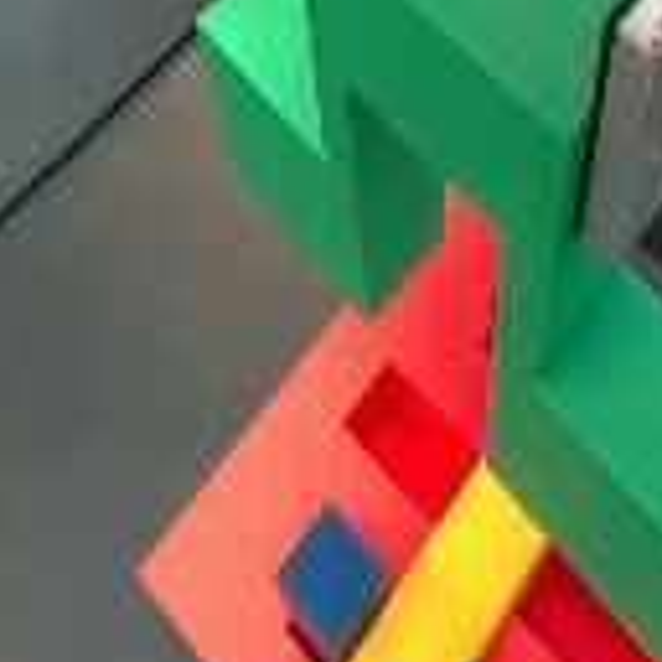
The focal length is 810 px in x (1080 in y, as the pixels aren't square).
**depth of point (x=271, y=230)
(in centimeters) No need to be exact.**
49 centimeters

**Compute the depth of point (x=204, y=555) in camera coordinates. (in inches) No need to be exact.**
15 inches

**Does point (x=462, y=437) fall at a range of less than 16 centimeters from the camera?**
no

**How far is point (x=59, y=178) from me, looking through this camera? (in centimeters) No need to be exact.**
52 centimeters

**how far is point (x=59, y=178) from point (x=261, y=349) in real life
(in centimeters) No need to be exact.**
16 centimeters

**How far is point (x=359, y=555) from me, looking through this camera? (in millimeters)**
310 millimeters

